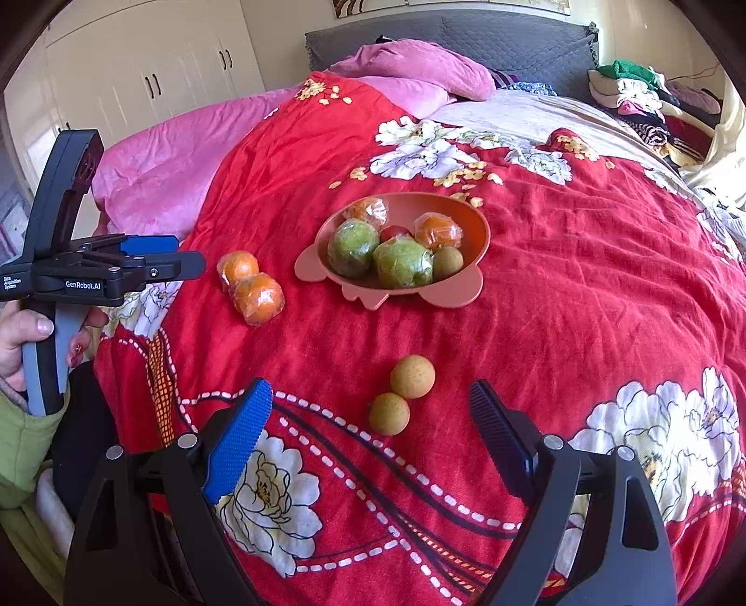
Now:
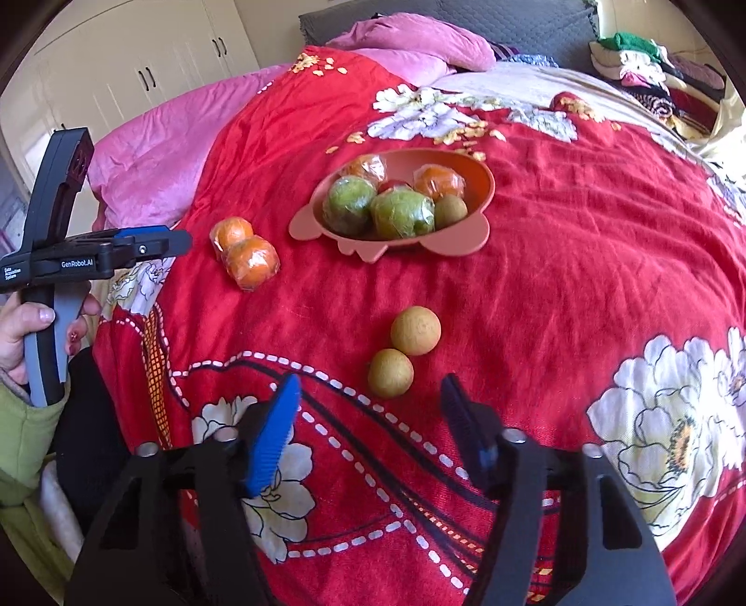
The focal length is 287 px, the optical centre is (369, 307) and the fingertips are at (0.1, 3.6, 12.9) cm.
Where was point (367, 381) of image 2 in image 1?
[368, 421]
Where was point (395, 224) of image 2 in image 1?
[396, 275]
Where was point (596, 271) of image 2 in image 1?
[577, 323]
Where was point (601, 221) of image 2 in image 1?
[588, 270]
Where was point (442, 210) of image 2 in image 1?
[440, 262]
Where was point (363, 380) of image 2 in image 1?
[365, 419]
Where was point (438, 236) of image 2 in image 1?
[435, 287]
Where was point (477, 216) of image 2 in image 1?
[472, 268]
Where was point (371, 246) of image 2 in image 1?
[373, 294]
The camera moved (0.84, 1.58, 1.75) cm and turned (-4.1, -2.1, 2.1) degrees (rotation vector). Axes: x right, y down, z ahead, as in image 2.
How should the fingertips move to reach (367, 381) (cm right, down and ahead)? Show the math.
In image 1: (368, 421)
Lens distortion: too large to triangulate
Depth ≈ 14.3 cm
Right of the camera = (x − centre x) × depth ÷ focal length = (367 − 369) × 14.3 ÷ 287 = -0.1 cm
Down from the camera = (y − centre y) × depth ÷ focal length = (381 − 307) × 14.3 ÷ 287 = 3.7 cm
From the fingertips = (right, down, depth) − fingertips = (-0.1, 3.7, 14.3) − (0.1, 3.6, 12.9) = (-0.2, 0.1, 1.4) cm
Would the fingertips close on that exact spot? maybe
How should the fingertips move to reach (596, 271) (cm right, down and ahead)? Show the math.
In image 1: (577, 323)
Lens distortion: too large to triangulate
Depth ≈ 12.7 cm
Right of the camera ≈ 13.2 cm
Down from the camera ≈ -2.1 cm
From the fingertips = (right, down, depth) − fingertips = (13.2, -2.1, 12.7) − (0.1, 3.6, 12.9) = (13.1, -5.7, -0.2) cm
Would the fingertips close on that exact spot? no
